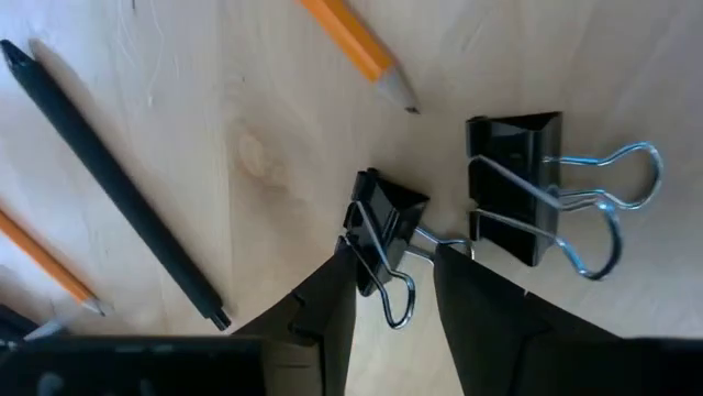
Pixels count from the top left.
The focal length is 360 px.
If the image gets a direction arrow showing which way the gripper must move to reach the black pen at pixel (35, 80), does it point right or left? Format: JSON
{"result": "left"}
Which way, right or left, should the robot turn its wrist to bring the black pen at pixel (35, 80) to the middle of the picture? Format: JSON
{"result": "left"}
